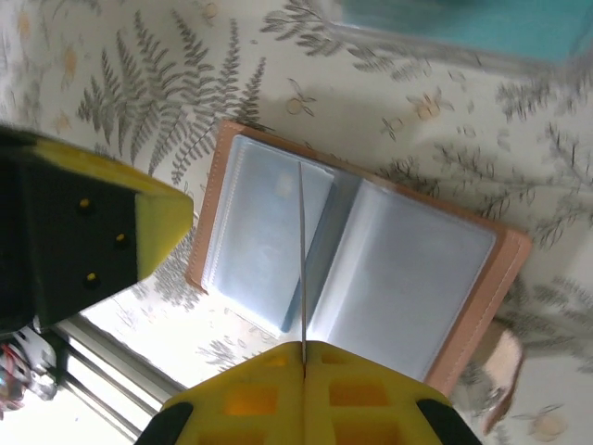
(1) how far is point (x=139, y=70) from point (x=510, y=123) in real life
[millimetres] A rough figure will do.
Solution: 209 millimeters
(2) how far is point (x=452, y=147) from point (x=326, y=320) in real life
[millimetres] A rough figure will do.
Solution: 101 millimeters
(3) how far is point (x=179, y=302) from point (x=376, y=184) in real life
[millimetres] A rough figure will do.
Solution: 159 millimeters
